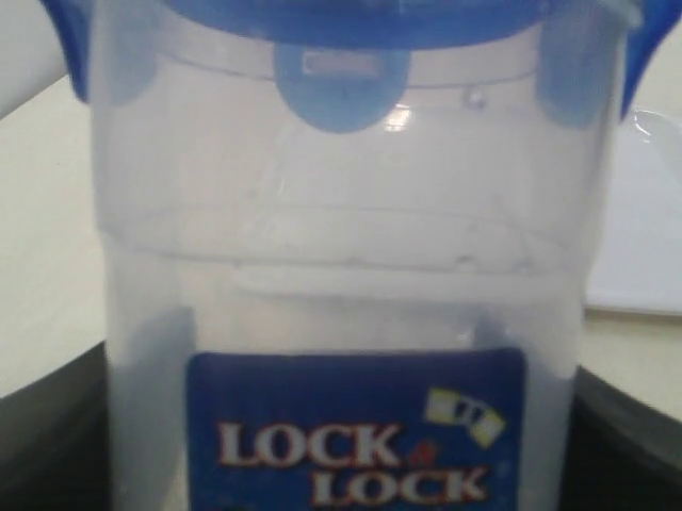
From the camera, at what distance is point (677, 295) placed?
0.229 meters

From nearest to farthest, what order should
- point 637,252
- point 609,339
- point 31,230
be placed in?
point 609,339, point 637,252, point 31,230

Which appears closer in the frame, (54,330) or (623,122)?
(54,330)

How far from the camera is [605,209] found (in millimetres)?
282

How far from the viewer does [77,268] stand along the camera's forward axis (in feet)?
0.904

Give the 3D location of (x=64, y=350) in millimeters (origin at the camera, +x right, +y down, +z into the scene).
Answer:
(-120, 52, 232)

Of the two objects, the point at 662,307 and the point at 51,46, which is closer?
the point at 662,307

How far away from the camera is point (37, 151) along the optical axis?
381 millimetres

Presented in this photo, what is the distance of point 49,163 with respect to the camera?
36.6 centimetres

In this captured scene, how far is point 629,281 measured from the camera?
239 mm

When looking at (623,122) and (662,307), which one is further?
(623,122)

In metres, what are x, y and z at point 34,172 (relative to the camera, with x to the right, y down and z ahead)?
(-0.205, -0.040, 0.358)

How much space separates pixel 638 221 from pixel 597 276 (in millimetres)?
52

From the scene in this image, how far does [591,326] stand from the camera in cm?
22.2

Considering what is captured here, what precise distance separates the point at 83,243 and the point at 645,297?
282 millimetres

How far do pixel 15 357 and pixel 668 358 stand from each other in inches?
10.68

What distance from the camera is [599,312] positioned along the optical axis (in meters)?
0.227

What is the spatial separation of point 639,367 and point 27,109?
0.471m

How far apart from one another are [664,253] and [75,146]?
1.238 ft

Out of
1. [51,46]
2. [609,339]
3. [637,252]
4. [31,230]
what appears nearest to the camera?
[609,339]

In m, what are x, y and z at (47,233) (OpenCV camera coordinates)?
(-0.166, 0.001, 0.302)

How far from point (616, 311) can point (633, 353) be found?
23mm

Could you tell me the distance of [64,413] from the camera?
71 millimetres
